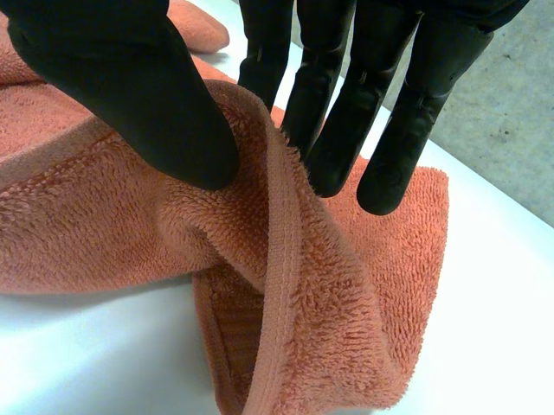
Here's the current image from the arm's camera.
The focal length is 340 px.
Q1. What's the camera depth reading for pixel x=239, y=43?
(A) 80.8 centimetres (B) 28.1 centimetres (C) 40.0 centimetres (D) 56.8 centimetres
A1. D

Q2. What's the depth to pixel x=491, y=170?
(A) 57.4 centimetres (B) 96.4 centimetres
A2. A

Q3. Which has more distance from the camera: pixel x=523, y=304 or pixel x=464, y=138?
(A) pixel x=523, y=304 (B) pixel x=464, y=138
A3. B

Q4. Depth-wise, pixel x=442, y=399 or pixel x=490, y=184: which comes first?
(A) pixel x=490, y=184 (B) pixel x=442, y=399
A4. B

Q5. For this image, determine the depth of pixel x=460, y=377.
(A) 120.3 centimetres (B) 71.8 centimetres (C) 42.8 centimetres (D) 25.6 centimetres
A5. D

